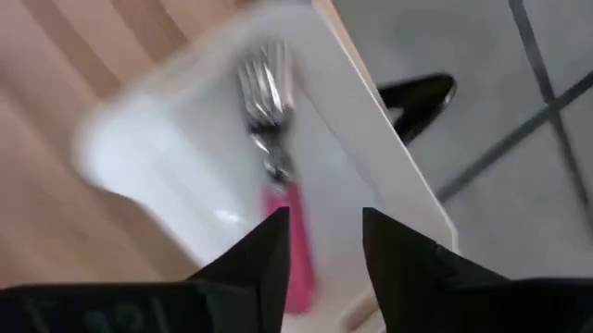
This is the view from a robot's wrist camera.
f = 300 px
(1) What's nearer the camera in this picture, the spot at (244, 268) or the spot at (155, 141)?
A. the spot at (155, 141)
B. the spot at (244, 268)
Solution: B. the spot at (244, 268)
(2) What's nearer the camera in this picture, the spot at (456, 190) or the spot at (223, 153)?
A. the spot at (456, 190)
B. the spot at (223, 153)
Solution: B. the spot at (223, 153)
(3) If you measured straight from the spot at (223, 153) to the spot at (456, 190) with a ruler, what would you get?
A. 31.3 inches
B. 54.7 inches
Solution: B. 54.7 inches
